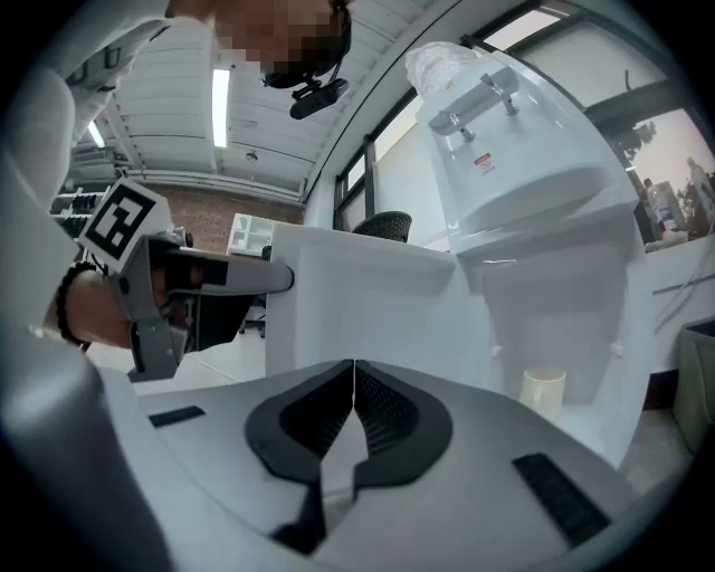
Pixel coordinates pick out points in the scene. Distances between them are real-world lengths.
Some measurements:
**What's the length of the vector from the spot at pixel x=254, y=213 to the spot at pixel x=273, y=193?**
Best guess: 21.4 inches.

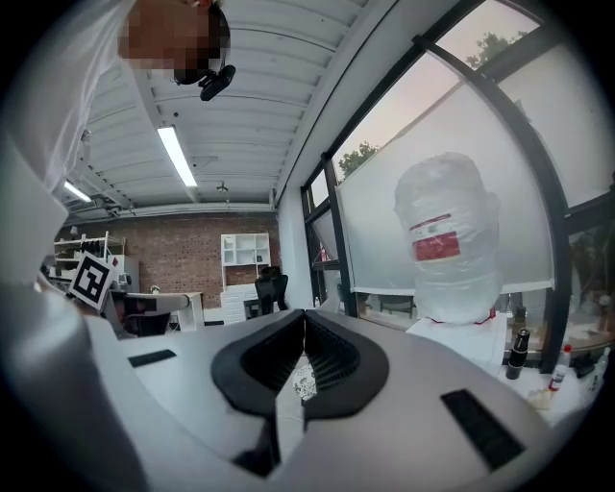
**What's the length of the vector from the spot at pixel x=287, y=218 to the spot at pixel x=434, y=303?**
Best guess: 100.7 inches.

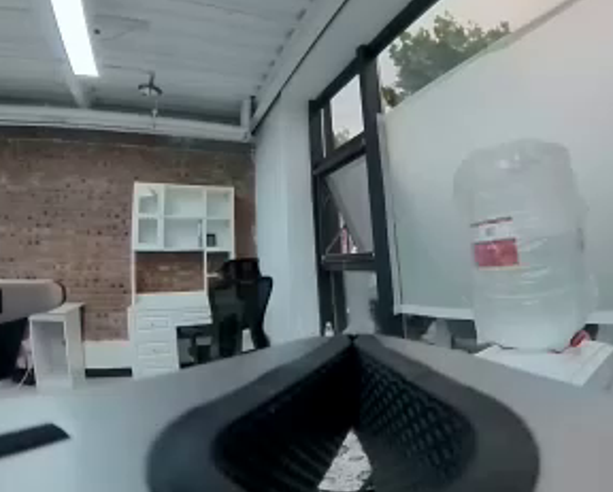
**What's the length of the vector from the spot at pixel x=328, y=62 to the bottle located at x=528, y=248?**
Best guess: 88.6 inches.

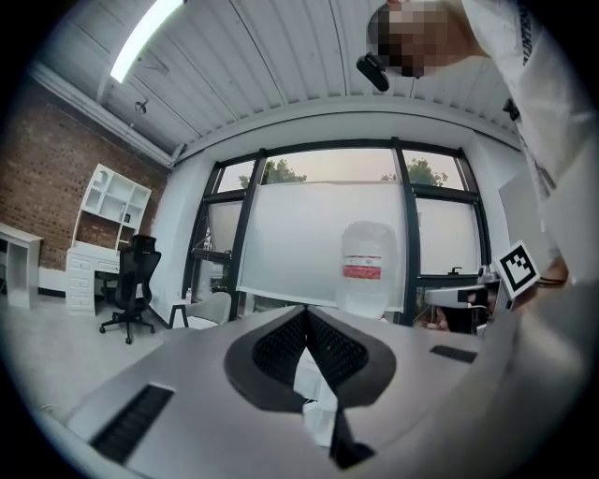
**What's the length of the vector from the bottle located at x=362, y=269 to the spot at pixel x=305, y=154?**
Best guess: 63.6 inches.

